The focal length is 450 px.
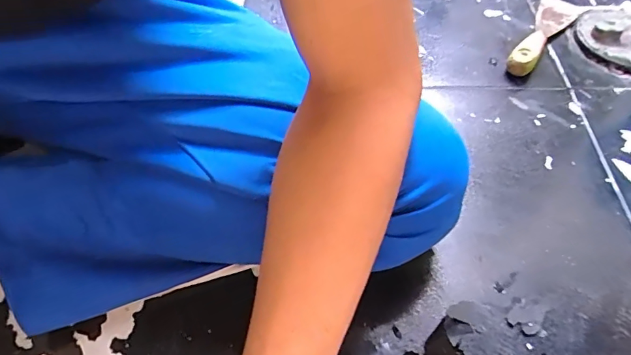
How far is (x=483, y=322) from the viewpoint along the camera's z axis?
1.189 feet

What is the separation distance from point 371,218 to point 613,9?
2.236ft

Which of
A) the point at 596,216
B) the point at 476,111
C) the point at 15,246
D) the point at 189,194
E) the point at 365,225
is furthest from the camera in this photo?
the point at 476,111

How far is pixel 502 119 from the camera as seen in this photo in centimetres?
51.2

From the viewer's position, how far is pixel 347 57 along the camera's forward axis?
0.241 meters

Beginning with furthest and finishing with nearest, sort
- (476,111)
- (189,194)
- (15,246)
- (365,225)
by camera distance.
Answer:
1. (476,111)
2. (15,246)
3. (189,194)
4. (365,225)

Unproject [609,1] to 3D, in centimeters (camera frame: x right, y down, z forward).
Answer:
(48.0, -28.7, 70.9)

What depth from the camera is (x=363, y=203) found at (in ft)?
0.801

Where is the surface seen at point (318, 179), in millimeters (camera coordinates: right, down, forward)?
(2, 1, 250)

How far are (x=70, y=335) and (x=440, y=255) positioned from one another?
12.42 inches

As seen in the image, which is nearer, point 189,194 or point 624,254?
point 189,194

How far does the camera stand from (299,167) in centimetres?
26.3

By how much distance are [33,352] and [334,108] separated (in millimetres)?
306

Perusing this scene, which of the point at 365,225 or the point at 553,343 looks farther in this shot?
the point at 553,343

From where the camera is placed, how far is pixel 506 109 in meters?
0.519

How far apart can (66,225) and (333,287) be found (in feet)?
0.823

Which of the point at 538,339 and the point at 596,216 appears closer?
the point at 538,339

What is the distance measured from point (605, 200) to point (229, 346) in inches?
15.46

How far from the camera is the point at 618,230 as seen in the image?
416mm

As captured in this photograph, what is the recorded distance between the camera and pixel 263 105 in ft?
1.105

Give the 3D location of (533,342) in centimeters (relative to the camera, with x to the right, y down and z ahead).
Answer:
(17.7, 13.4, 35.0)

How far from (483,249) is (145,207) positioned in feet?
0.972

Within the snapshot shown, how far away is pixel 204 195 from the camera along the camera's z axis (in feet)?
1.072
